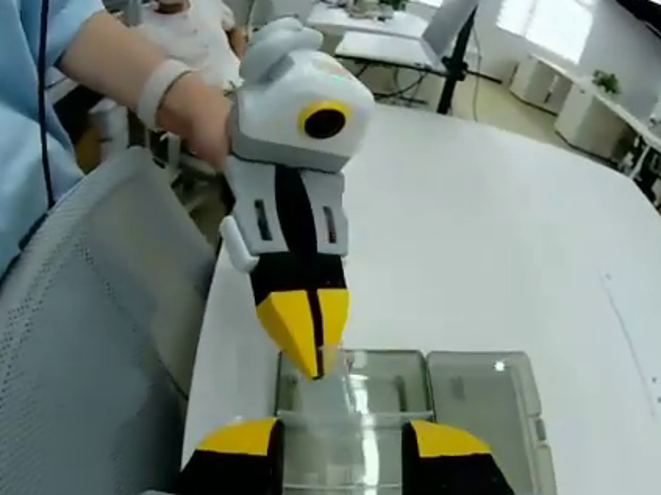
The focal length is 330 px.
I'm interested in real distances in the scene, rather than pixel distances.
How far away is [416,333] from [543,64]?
15.297 feet

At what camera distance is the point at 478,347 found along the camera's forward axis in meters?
0.308

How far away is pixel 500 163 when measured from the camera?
60.1cm

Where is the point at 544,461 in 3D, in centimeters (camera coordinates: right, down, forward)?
(18.5, 18.2, 19.6)

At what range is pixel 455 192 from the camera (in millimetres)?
495

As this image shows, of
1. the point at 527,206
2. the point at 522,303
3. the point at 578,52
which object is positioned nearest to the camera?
the point at 522,303

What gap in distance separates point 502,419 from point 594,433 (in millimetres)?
155

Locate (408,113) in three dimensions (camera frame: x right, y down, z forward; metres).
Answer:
(0.175, -0.311, 0.701)

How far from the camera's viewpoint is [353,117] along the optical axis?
6.74 inches

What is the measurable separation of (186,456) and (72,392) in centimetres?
10.7

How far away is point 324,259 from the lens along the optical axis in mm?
189

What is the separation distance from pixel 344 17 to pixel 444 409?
2.575m

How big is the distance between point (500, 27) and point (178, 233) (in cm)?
498.5

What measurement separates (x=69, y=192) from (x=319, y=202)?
7.96 inches

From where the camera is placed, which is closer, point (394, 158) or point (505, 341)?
point (505, 341)

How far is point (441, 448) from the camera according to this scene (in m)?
0.079

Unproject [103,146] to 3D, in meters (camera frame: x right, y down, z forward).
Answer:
(-1.271, -0.598, 1.482)

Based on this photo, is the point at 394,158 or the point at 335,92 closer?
the point at 335,92

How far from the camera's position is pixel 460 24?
58.7cm

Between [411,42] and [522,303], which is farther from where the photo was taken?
[411,42]

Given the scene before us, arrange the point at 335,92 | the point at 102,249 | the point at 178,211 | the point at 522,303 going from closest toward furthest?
the point at 335,92 → the point at 102,249 → the point at 178,211 → the point at 522,303

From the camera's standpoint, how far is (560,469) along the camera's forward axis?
212mm

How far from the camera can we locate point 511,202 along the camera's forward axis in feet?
1.659
